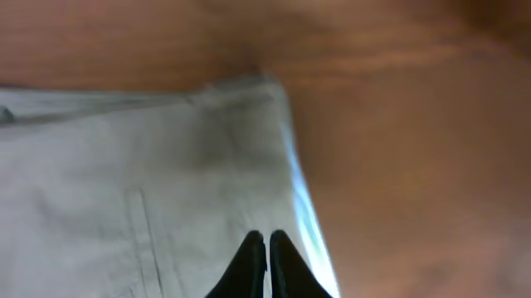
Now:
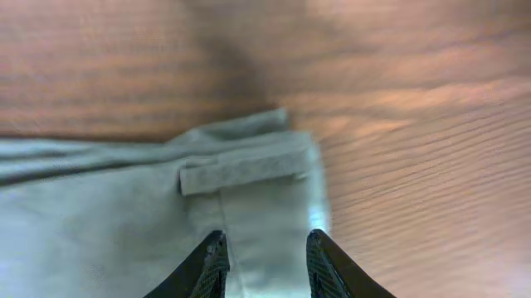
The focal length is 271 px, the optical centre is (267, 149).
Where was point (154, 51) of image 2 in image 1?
[180, 40]
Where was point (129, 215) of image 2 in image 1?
[171, 140]
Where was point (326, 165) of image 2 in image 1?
[296, 109]
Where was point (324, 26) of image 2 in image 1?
[293, 16]
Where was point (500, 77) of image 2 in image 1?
[427, 44]
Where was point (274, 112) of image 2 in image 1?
[259, 75]
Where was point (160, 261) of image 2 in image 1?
[191, 168]
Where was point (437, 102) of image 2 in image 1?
[378, 64]
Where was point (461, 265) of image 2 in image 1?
[396, 174]
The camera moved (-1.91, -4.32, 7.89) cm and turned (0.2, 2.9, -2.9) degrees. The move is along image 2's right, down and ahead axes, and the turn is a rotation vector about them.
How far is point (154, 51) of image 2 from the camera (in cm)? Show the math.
Same point in image 1: (180, 40)
Lens distortion: small
With the camera's turn undone = (180, 40) rotated by (-0.2, -2.9, 2.9) degrees = (170, 35)
Disparity in x = 170 - 154 = 16 px
Pixels from centre = 170 - 267 = -97 px
Depth = (focal length × move right - pixels from centre × move ahead) / disparity = (271 × (-1.91) - (-97) × 7.89) / 16 = (-517.61 - (-765.33)) / 16 = 247.72 / 16 = 15.5 cm
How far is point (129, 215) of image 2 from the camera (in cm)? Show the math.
Same point in image 1: (171, 140)
Lens distortion: small
With the camera's turn undone = (171, 140) rotated by (-0.2, -2.9, 2.9) degrees = (156, 135)
Disparity in y = 135 - 215 = -80 px
Pixels from centre = 135 - 149 = -14 px
Depth = (focal length × move down - pixels from centre × move ahead) / disparity = (271 × (-4.32) - (-14) × 7.89) / (-80) = (-1170.72 - (-110.46)) / (-80) = -1060.26 / (-80) = 13.3 cm
